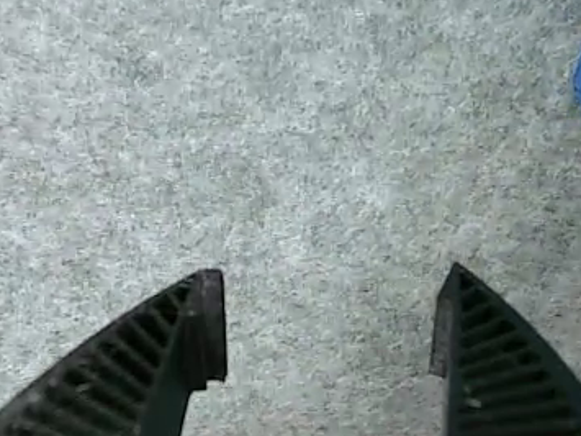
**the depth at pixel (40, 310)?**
0.235 m

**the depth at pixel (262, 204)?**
0.220 m

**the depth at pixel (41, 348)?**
0.243 m

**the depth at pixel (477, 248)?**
0.230 m

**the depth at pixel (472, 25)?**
0.196 m

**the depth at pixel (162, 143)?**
0.209 m

